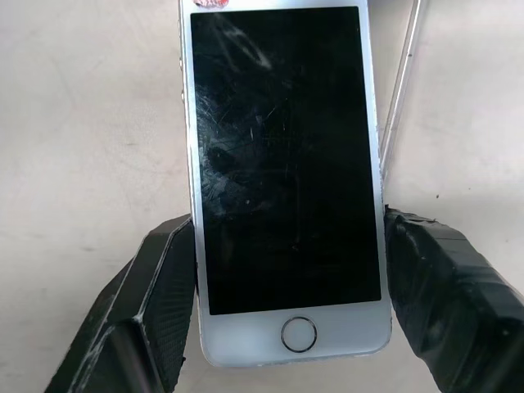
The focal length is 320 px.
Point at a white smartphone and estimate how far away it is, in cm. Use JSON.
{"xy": [282, 138], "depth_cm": 8.9}
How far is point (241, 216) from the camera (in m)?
0.09
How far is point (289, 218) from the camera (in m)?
0.09
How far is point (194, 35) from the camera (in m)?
0.09
